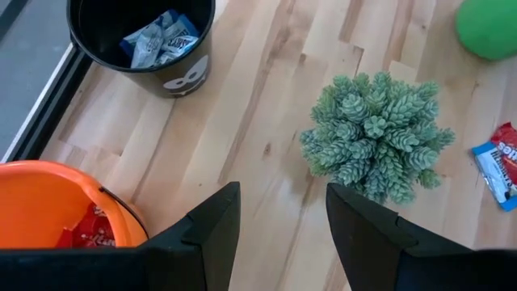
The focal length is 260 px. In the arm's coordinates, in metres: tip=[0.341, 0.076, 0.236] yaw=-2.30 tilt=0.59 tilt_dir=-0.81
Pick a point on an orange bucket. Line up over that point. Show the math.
Orange bucket: pixel (49, 192)
Going straight down, the gripper lands at: (260, 205)
Error right in the picture ≈ -0.209 m
Error up in the picture ≈ 0.010 m
Picture right, in the arm's axes = (cos(yaw), sin(yaw)) = (cos(-2.30), sin(-2.30)) = (-0.666, -0.746)
Picture up, in the arm's axes = (-sin(yaw), cos(yaw)) = (0.746, -0.666)
Move = error right * picture right + error up * picture up = -0.209 * (-0.666, -0.746) + 0.010 * (0.746, -0.666) = (0.147, 0.149) m
Goal = tip + move = (0.341, 0.076) + (0.147, 0.149) = (0.488, 0.225) m
Distance to move = sqrt(0.147^2 + 0.149^2) = 0.209 m
Lined up already (within 0.02 m)? 0.209 >= 0.02, so no
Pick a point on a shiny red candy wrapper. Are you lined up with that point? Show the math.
Shiny red candy wrapper: pixel (90, 234)
Going straight down, the gripper lands at: (260, 205)
Error right in the picture ≈ -0.189 m
Error up in the picture ≈ -0.032 m
Picture right, in the arm's axes = (cos(yaw), sin(yaw)) = (cos(-2.30), sin(-2.30)) = (-0.666, -0.746)
Picture up, in the arm's axes = (-sin(yaw), cos(yaw)) = (0.746, -0.666)
Move = error right * picture right + error up * picture up = -0.189 * (-0.666, -0.746) + (-0.032) * (0.746, -0.666) = (0.102, 0.162) m
Goal = tip + move = (0.341, 0.076) + (0.102, 0.162) = (0.443, 0.238) m
Distance to move = sqrt(0.102^2 + 0.162^2) = 0.191 m
Lined up (within 0.02 m)? 0.191 >= 0.02, so no
